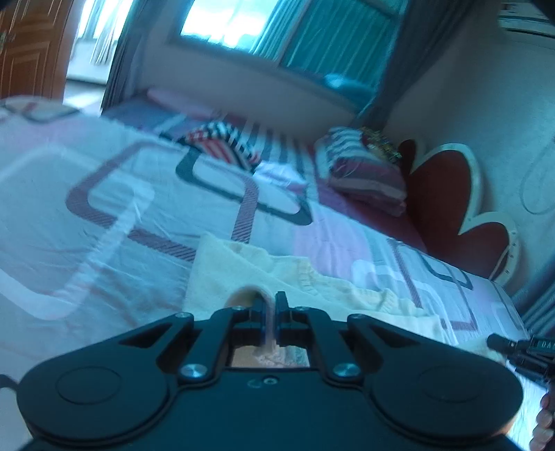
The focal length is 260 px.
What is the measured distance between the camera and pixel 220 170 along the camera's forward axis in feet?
1.481

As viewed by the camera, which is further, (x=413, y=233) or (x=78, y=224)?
(x=413, y=233)

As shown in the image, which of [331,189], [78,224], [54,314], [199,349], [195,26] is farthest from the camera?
[195,26]

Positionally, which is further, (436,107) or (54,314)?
(436,107)

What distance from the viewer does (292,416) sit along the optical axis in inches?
1.81

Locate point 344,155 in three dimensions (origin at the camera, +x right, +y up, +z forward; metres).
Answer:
(0.414, 0.453, 1.375)

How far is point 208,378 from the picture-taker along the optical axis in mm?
57

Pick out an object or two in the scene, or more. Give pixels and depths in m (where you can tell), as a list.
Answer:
- pillow [360,180]: 1.306 m
- patterned bedsheet [103,215]: 0.264 m
- window [222,24]
- red headboard [447,207]: 1.193 m
- pale yellow garment [277,277]: 0.307 m

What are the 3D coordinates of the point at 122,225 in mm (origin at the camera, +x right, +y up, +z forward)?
(-174, 12, 268)

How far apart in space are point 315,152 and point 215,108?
0.782m

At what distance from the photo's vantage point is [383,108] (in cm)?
163.3

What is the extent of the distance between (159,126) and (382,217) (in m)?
1.270

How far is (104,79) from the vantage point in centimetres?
250.2

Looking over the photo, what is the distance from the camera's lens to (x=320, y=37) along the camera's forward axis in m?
1.578

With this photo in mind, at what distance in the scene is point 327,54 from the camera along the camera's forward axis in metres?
1.665

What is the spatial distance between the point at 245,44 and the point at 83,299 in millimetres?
2165

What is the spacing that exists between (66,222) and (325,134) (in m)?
1.880

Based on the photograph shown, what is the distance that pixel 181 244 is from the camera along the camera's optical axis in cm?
28.9
